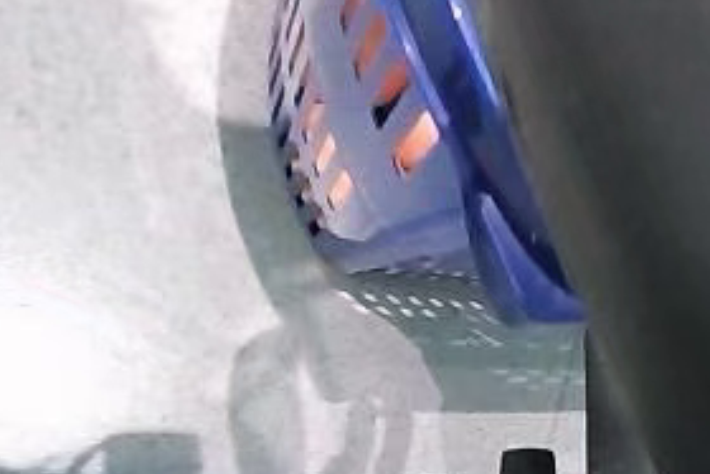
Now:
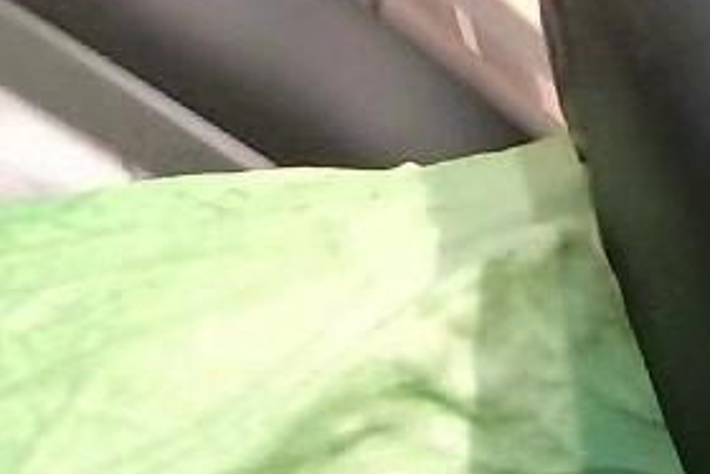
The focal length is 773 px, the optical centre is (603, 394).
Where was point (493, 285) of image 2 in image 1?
out of view
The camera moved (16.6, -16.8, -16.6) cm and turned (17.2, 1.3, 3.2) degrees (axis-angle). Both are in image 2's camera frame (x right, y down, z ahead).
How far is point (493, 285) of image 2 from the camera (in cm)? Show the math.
Same point in image 1: out of view, so can't triangulate
Depth: about 9.6 cm
